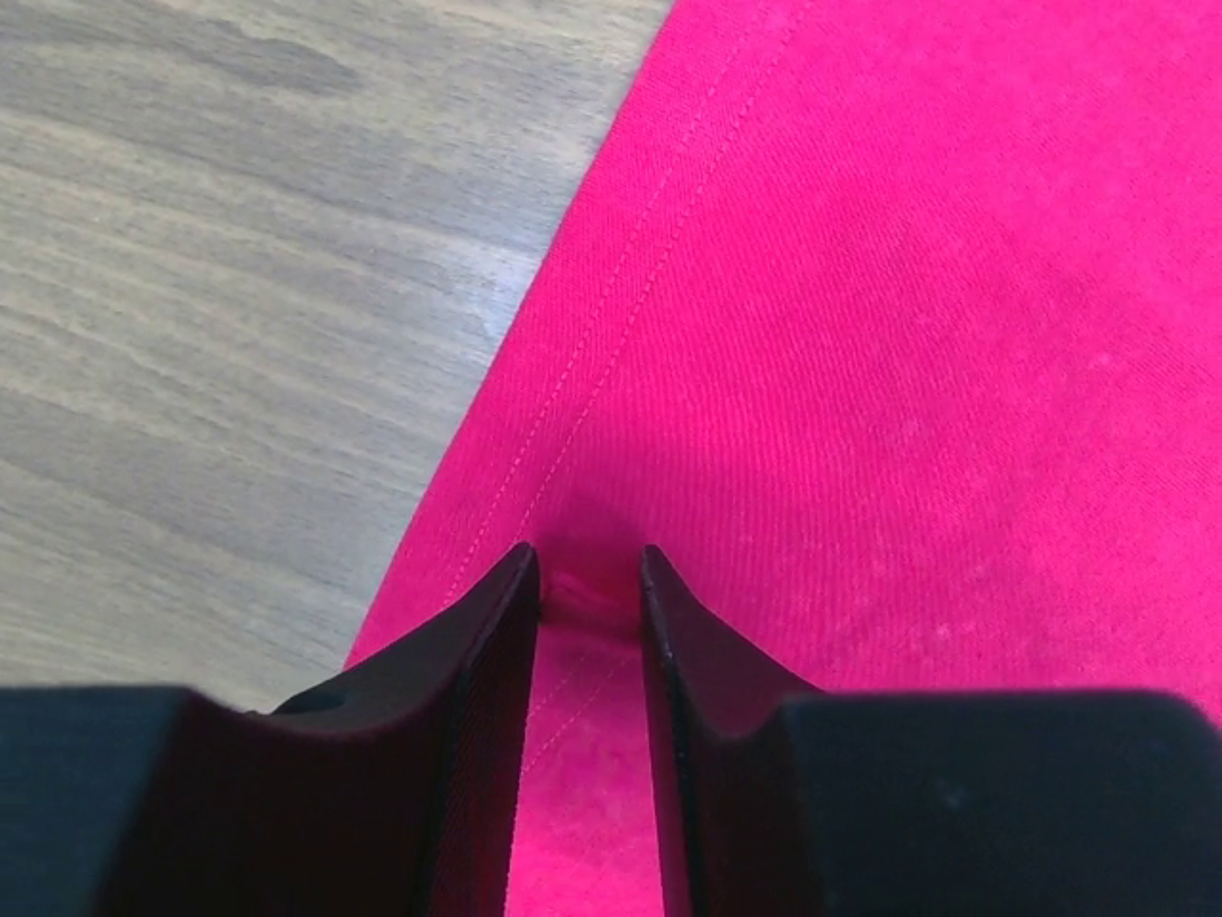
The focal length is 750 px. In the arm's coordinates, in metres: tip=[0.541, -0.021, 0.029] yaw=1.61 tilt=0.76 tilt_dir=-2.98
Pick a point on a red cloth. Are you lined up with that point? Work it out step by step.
Red cloth: at (863, 342)
Spot straight below the gripper: (588, 555)
Gap right in the image ≈ 0.053 m
Gap up in the image ≈ 0.043 m
Image right, in the arm's axes = (cos(yaw), sin(yaw)) = (cos(1.61), sin(1.61)) = (-0.039, 0.999)
Image up, in the arm's axes = (-sin(yaw), cos(yaw)) = (-0.999, -0.039)
Move = gap right * image right + gap up * image up = 0.053 * (-0.039, 0.999) + 0.043 * (-0.999, -0.039) = (-0.045, 0.051) m
New position = tip + move = (0.541, -0.021) + (-0.045, 0.051) = (0.496, 0.030) m
Length of the move = sqrt((-0.045)^2 + 0.051^2) = 0.068 m
Lined up (within 0.02 m)? 0.068 >= 0.02, so no
